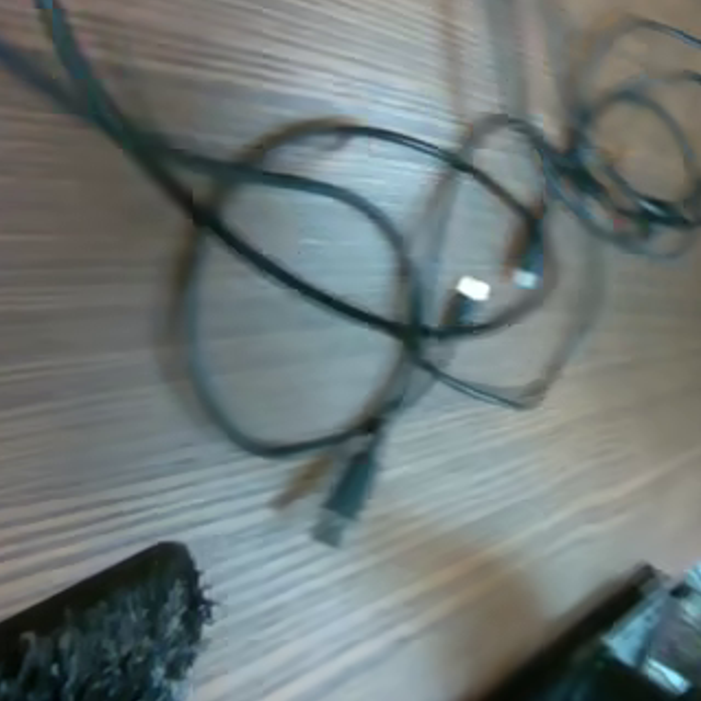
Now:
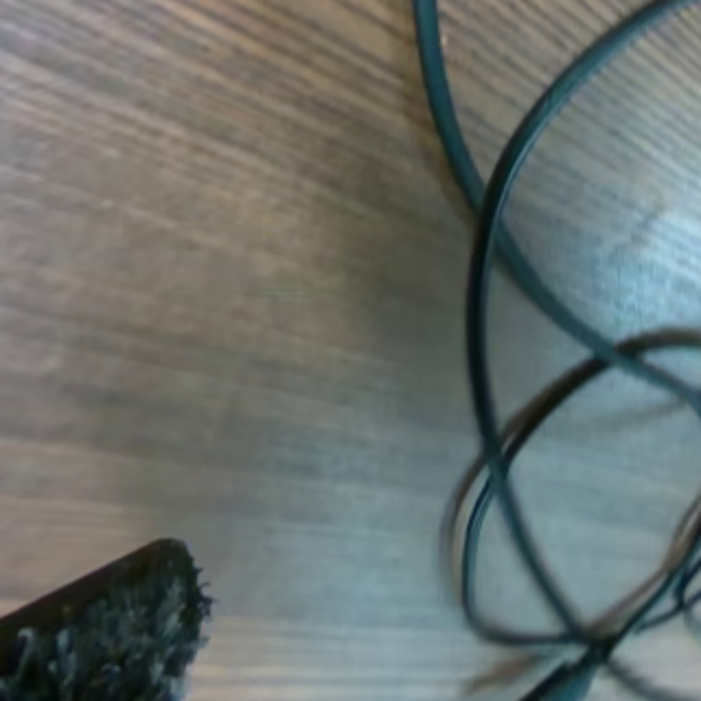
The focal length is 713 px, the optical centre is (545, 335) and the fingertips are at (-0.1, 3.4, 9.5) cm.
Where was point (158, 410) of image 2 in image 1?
out of view
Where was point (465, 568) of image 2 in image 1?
[208, 402]
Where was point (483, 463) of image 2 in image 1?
[178, 301]
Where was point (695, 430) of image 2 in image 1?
[357, 224]
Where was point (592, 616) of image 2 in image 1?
[356, 413]
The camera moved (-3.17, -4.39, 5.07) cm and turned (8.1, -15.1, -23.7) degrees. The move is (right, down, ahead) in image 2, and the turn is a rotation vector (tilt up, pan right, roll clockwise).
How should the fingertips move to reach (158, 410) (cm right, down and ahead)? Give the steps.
In image 1: out of view, so can't triangulate
Depth by eye ~ 13.8 cm
Right of the camera = (x - centre x) * depth / focal length = (158 - 545) * 13.8 / 713 = -7.5 cm
Down from the camera = (y - centre y) * depth / focal length = (410 - 335) * 13.8 / 713 = 1.5 cm
Offset = (right, down, depth) - fingertips = (-7.5, 1.5, 13.8) - (-0.1, 3.4, 9.5) = (-7.4, -1.9, 4.3) cm
Would the fingertips close on that exact spot? no
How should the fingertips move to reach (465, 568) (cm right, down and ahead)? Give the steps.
In image 1: (208, 402)
Lens distortion: small
Corrected for the turn = (208, 402) rotated by (-8.1, 15.1, 23.7) degrees = (392, 398)
Disparity in y = 398 - 568 = -170 px
Pixels from centre = 398 - 335 = 63 px
Depth = (focal length * move down - pixels from centre * move ahead) / disparity = (713 * (-4.39) - 63 * 5.07) / (-170) = (-3130.07 - 319.41) / (-170) = -3449.48 / (-170) = 20.3 cm
Right of the camera = (x - centre x) * depth / focal length = (465 - 545) * 20.3 / 713 = -2.3 cm
Down from the camera = (y - centre y) * depth / focal length = (568 - 335) * 20.3 / 713 = 6.6 cm
Offset = (right, down, depth) - fingertips = (-2.3, 6.6, 20.3) - (-0.1, 3.4, 9.5) = (-2.2, 3.2, 10.8) cm
Would the fingertips close on that exact spot? no
